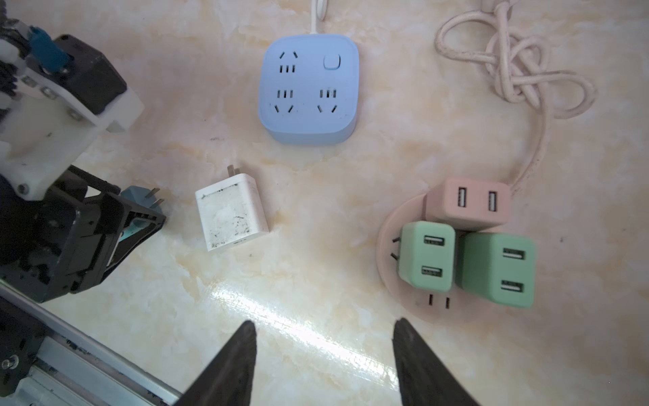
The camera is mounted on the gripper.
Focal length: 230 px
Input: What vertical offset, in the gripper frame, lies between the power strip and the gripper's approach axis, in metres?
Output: I'd say 0.084 metres up.
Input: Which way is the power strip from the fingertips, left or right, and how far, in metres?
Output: Something like 0.014 metres to the left.
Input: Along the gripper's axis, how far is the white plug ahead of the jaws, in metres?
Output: Something like 0.123 metres.
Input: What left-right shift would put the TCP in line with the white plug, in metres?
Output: Close to 0.086 metres to the left.
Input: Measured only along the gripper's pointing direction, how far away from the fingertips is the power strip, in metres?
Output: 0.180 metres.
